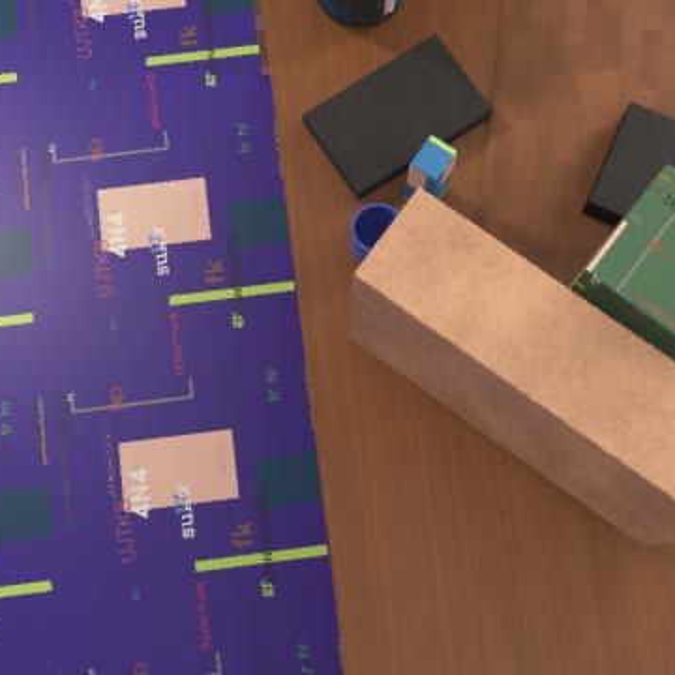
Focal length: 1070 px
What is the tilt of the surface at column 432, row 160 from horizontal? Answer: 0 degrees
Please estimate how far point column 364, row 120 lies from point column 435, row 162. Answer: 9.6cm
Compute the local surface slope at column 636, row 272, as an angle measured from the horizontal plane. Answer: 0 degrees
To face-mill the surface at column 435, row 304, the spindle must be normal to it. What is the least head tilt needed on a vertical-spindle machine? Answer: 0 degrees
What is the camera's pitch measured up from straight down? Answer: 13 degrees
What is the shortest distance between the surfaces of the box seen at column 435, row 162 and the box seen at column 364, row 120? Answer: 0.9cm
